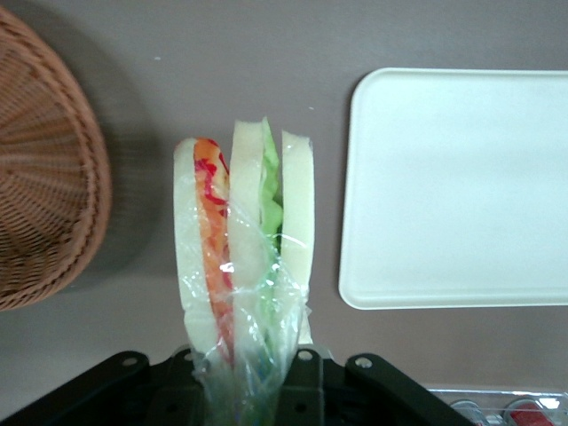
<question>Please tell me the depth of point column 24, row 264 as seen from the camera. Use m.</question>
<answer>0.357</answer>
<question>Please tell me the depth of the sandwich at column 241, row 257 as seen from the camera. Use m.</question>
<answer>0.123</answer>
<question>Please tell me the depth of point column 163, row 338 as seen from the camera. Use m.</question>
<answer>0.425</answer>
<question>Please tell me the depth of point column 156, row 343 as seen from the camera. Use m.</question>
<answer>0.426</answer>
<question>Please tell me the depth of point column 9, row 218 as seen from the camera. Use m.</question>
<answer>0.348</answer>
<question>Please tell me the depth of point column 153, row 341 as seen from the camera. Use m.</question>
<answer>0.425</answer>
